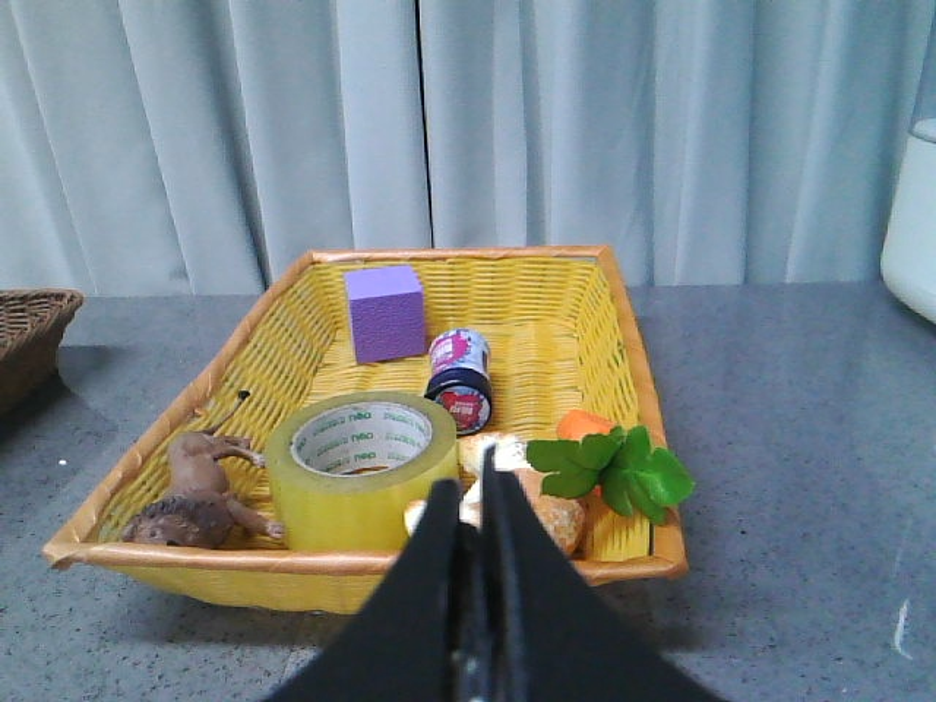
[request] the purple block broader than 30 mm
[reply] yes
[request] How far from the camera would you say the brown toy animal is? Reply in plain English.
[reply] It's about 378 mm away.
[request] Estimate the distance between the camera and the small pink-and-black container. Reply in plain English.
[reply] Depth: 491 mm.
[request] What's the spatial distance between the purple block at (385, 310) and the yellow basket at (631, 366)? Reply in plain English.
[reply] About 215 mm.
